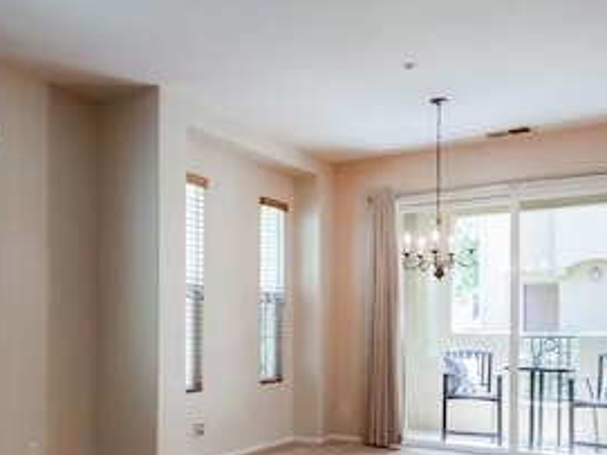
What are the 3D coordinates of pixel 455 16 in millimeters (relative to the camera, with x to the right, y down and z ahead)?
(803, -1121, 4103)

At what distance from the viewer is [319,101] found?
5556mm

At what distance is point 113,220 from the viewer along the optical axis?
17.0ft

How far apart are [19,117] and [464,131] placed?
12.4 feet

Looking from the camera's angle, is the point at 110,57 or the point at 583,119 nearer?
the point at 110,57

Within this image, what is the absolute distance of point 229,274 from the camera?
6.29 m

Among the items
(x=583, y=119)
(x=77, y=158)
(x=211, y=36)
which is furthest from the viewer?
(x=583, y=119)

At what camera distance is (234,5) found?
3892 mm

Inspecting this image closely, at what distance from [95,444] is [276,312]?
249 centimetres

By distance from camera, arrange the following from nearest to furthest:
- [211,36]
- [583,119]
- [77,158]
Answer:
1. [211,36]
2. [77,158]
3. [583,119]

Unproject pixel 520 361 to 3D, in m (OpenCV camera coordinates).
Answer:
(1.95, 1.25, 6.51)

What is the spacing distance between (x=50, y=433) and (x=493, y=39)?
3.87 meters

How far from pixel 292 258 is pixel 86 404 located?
2912 mm

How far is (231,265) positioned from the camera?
20.8 ft

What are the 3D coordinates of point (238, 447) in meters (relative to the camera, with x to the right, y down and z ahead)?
(-0.61, 2.03, 6.18)

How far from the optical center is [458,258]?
7225 mm

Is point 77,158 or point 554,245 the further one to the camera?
point 554,245

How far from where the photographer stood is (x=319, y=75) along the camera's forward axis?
4.97 meters

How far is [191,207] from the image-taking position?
589cm

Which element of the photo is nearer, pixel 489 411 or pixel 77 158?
pixel 77 158

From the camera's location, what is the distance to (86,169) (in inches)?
205

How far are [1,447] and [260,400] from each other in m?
2.80

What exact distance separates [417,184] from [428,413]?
93.1 inches
